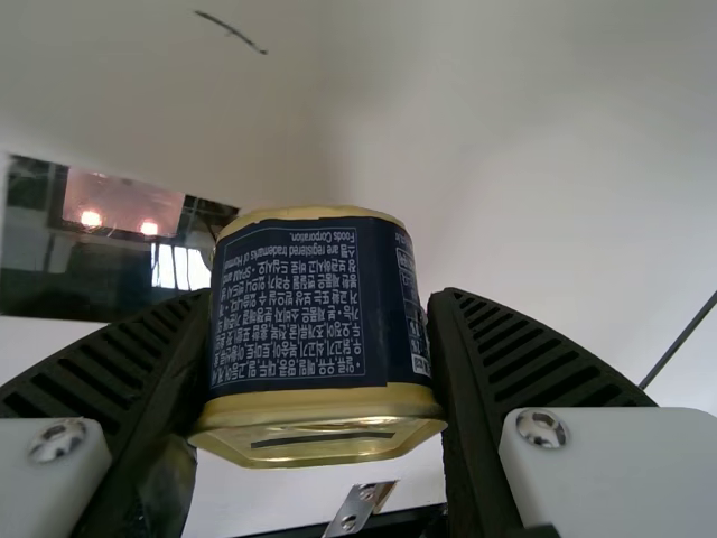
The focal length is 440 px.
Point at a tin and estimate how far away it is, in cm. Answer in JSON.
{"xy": [308, 308], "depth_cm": 9.5}
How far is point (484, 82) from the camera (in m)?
0.17
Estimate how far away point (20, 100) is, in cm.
12.0
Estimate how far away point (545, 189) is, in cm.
21.3
